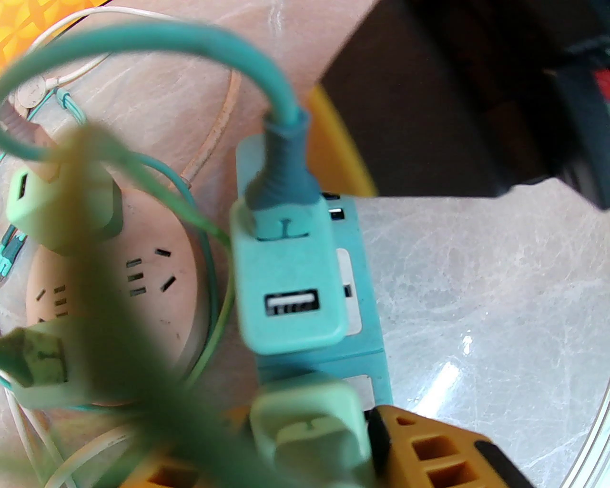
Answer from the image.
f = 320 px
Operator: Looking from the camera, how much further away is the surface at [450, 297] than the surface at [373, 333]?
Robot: 4.3 cm
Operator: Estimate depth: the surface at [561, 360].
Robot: 14.4 cm
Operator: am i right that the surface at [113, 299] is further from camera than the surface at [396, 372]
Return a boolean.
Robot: False
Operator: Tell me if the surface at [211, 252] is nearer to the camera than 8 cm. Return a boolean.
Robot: False
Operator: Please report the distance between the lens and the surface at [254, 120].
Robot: 18.0 cm
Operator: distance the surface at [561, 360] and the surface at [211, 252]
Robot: 22.4 cm
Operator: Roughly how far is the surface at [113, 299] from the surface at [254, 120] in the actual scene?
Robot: 12.9 cm
